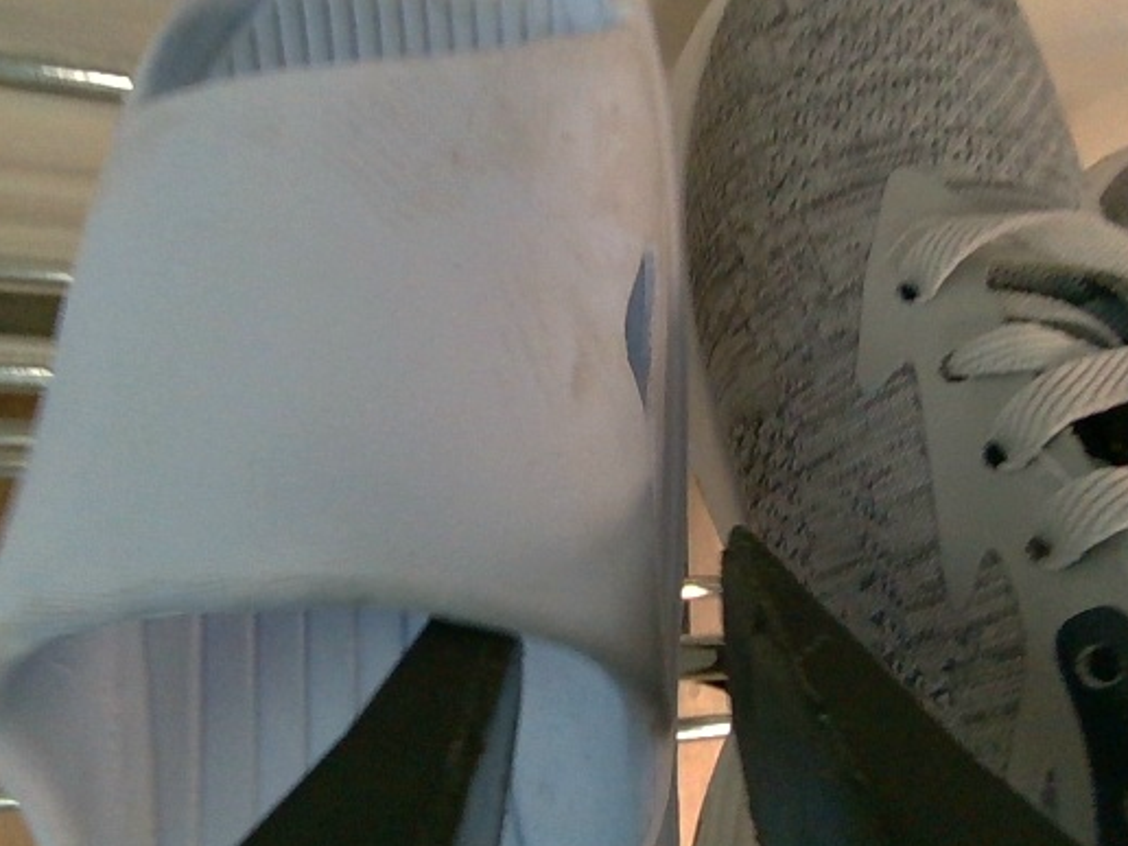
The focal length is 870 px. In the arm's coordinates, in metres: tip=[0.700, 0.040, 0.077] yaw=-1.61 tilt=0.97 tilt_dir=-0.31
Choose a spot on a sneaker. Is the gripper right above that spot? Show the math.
Sneaker: at (886, 280)
Going straight down, the gripper lands at: (626, 553)
Error right in the picture ≈ 0.046 m
Error up in the picture ≈ 0.045 m
Picture right, in the arm's axes = (cos(yaw), sin(yaw)) = (cos(-1.61), sin(-1.61)) = (-0.039, -0.999)
Picture up, in the arm's axes = (-sin(yaw), cos(yaw)) = (0.999, -0.039)
Move = error right × picture right + error up × picture up = 0.046 × (-0.039, -0.999) + 0.045 × (0.999, -0.039) = (0.043, -0.048) m
New position = tip + move = (0.700, 0.040) + (0.043, -0.048) = (0.743, -0.008) m
Length of the move = √(0.043² + (-0.048)²) = 0.064 m
Lined up (within 0.02 m)? 0.064 ≥ 0.02, so no
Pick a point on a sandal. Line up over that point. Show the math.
Sandal: at (383, 304)
Going straight down, the gripper lands at: (626, 553)
Error right in the picture ≈ -0.032 m
Error up in the picture ≈ 0.021 m
Picture right, in the arm's axes = (cos(yaw), sin(yaw)) = (cos(-1.61), sin(-1.61)) = (-0.039, -0.999)
Picture up, in the arm's axes = (-sin(yaw), cos(yaw)) = (0.999, -0.039)
Move = error right × picture right + error up × picture up = -0.032 × (-0.039, -0.999) + 0.021 × (0.999, -0.039) = (0.022, 0.031) m
New position = tip + move = (0.700, 0.040) + (0.022, 0.031) = (0.722, 0.071) m
Length of the move = √(0.022² + 0.031²) = 0.038 m
Lined up before the move (within 0.02 m)? 0.038 ≥ 0.02, so no
